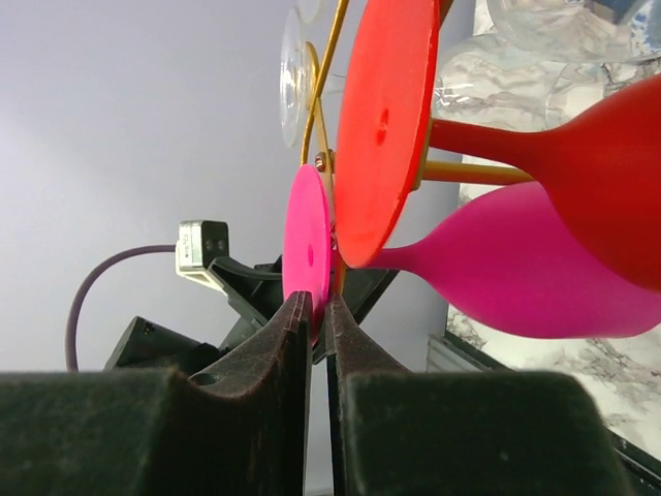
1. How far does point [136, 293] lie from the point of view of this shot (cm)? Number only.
62.7
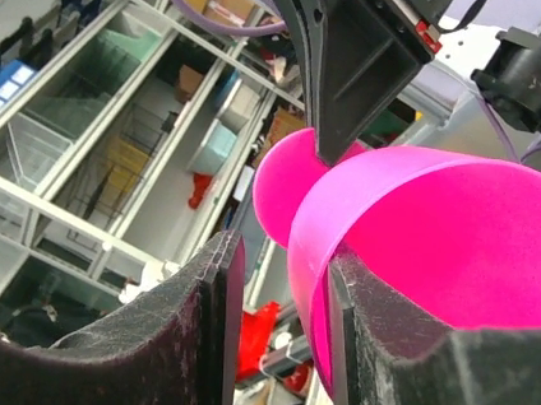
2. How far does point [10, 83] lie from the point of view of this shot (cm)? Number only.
224.0
